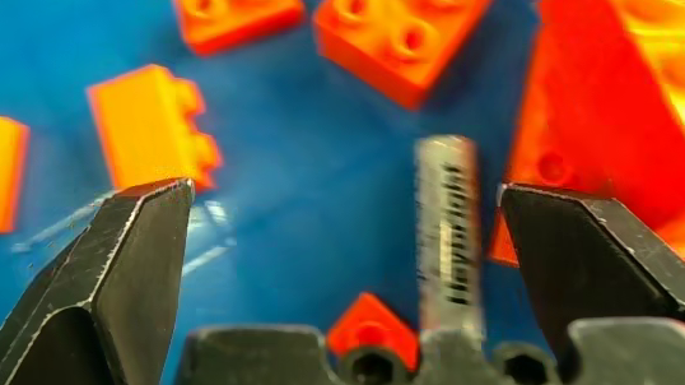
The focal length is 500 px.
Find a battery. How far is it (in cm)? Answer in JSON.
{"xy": [446, 231], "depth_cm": 11.9}
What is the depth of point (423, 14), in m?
0.123
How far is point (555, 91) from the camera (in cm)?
11.6
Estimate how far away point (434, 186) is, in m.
0.122
